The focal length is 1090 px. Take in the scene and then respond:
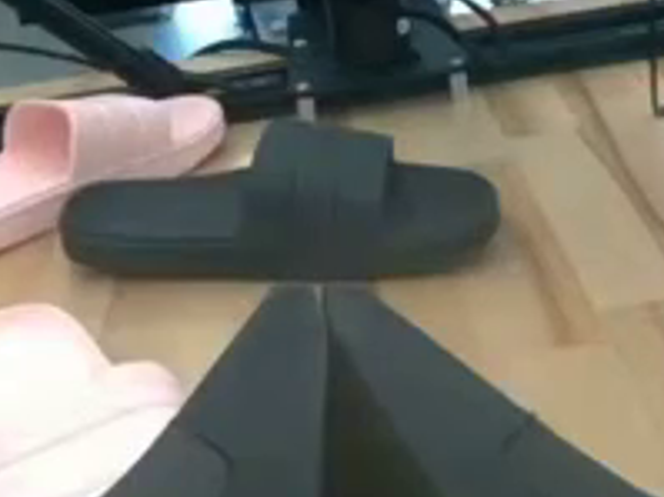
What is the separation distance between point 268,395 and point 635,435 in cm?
37.2

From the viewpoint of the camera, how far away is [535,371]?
0.470 m

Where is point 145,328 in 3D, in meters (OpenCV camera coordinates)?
(-0.095, 0.040, 0.547)

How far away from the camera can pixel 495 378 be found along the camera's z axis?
0.472 m

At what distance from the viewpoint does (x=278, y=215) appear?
55.3cm

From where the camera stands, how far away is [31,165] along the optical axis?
26.53 inches

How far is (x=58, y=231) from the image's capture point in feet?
2.164

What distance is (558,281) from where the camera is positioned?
53.2cm

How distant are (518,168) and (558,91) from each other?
0.394 feet

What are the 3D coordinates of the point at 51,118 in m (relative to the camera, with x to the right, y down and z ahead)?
(-0.178, -0.082, 0.668)

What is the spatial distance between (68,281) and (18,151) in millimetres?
124

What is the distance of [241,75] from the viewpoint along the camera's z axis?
81.8cm

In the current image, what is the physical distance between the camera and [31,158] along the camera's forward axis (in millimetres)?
677

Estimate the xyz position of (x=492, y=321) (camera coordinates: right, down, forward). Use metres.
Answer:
(0.071, 0.032, 0.507)

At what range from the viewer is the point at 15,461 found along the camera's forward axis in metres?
0.370

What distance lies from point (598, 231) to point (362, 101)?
0.827 ft
